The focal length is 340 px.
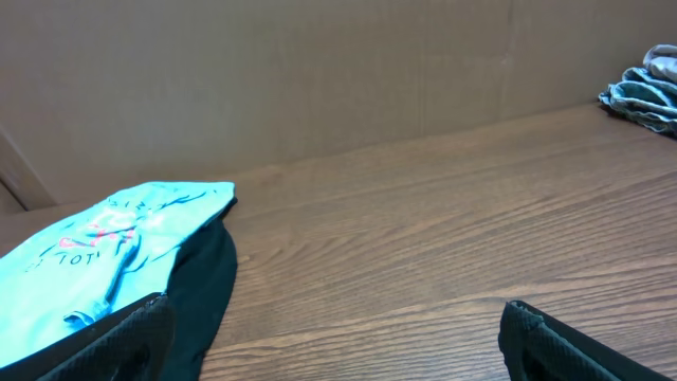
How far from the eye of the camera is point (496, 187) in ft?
1.461

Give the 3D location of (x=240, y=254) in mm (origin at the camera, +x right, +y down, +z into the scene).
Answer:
(-118, 75, 408)

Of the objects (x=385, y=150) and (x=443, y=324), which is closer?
(x=443, y=324)

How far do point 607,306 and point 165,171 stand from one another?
0.631 m

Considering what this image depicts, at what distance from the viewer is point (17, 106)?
513 mm

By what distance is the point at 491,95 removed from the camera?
607mm

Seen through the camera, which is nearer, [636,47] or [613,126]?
[613,126]

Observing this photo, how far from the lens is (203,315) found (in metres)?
0.323

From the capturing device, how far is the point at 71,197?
60.7 centimetres

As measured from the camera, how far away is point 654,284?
0.935 feet

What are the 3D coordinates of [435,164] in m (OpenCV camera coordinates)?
(0.146, -0.041, 0.527)

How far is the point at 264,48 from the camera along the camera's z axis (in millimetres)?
516

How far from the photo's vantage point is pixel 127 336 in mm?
75

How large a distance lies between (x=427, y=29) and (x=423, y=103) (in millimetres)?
119

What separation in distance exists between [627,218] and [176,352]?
46.0 centimetres

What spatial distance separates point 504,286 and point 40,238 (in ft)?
1.949

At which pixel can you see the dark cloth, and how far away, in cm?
[201,291], 35.0 cm

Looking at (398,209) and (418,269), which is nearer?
(418,269)
